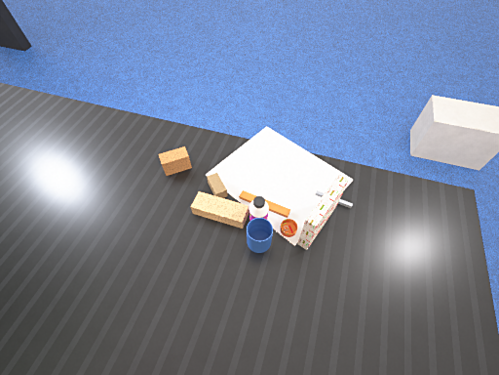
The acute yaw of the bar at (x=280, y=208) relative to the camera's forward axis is 64°.
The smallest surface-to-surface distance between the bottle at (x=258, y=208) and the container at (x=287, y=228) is 3.9 cm.
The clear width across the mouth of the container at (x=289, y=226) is 4.4 cm.
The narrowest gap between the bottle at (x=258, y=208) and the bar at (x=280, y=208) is 1.7 cm.
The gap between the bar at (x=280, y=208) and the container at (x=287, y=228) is 1.3 cm.
